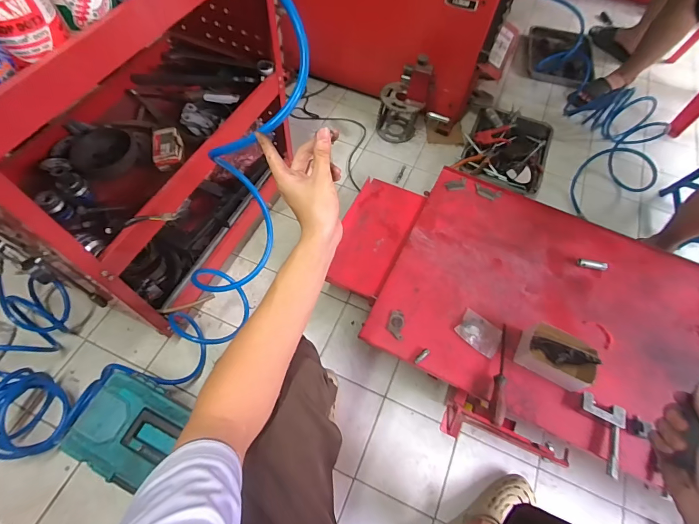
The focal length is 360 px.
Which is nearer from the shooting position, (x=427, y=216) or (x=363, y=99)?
(x=427, y=216)

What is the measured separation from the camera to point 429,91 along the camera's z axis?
1241 millimetres

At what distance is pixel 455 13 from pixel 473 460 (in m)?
1.260

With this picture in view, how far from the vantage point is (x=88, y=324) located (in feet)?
3.236

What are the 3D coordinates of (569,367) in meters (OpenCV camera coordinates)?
(0.465, 0.222, 0.762)

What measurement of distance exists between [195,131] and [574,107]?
4.574 feet

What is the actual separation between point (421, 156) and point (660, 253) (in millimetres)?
773

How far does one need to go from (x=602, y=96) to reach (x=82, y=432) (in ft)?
6.356

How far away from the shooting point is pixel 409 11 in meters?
1.185

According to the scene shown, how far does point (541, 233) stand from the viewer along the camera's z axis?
0.967 meters

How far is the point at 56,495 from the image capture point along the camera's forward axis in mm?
788

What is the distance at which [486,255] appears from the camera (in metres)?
0.944

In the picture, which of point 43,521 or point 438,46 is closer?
point 43,521

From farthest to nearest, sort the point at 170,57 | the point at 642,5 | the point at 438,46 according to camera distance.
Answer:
the point at 642,5 → the point at 438,46 → the point at 170,57

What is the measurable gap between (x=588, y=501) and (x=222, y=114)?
47.51 inches

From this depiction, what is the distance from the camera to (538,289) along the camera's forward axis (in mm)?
896

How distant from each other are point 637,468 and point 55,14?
1172mm

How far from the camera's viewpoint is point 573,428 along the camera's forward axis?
72.9 centimetres

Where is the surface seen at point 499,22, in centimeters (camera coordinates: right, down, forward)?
(44.1, -70.5, 106.1)

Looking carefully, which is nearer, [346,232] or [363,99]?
[346,232]

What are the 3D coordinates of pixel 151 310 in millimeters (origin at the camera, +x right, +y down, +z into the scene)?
(-444, 110, 812)

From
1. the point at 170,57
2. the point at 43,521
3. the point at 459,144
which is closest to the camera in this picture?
the point at 43,521

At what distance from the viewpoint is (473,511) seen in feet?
2.401
